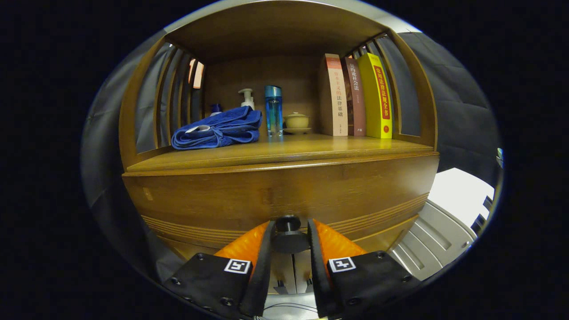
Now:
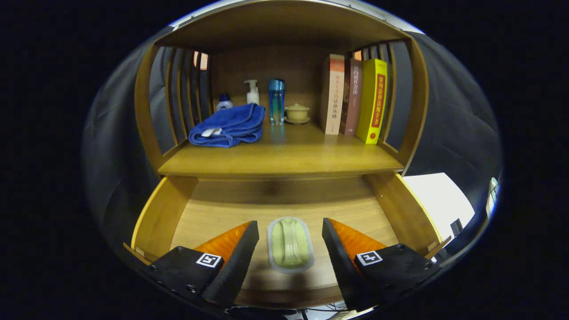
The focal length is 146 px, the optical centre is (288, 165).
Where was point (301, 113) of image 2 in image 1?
[302, 120]
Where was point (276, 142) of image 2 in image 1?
[278, 140]
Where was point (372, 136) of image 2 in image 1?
[386, 129]
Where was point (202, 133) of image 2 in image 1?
[187, 130]
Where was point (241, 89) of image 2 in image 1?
[235, 101]
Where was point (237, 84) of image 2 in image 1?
[231, 97]
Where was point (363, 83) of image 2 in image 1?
[362, 78]
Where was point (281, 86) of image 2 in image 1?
[277, 93]
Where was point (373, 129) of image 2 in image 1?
[384, 121]
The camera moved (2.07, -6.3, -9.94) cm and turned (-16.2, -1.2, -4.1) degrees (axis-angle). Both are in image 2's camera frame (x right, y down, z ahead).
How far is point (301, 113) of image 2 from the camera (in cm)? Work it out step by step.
In image 1: (302, 120)
Lens distortion: too large to triangulate
Depth by eye ≈ 44.3 cm
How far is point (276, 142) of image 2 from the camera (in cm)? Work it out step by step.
In image 1: (278, 140)
Lens distortion: small
Without the rotation = (278, 140) rotated by (16.2, 1.2, 4.1) degrees = (284, 94)
Parallax in y = 94 − 142 = -48 px
Pixels from centre = 94 − 165 = -71 px
Depth = (focal length × move down − pixels from centre × move ahead) / parallax = (146 × (-6.3) − (-71) × (-9.94)) / (-48) = (-919.8 − 705.74) / (-48) = -1625.54 / (-48) = 33.9 cm
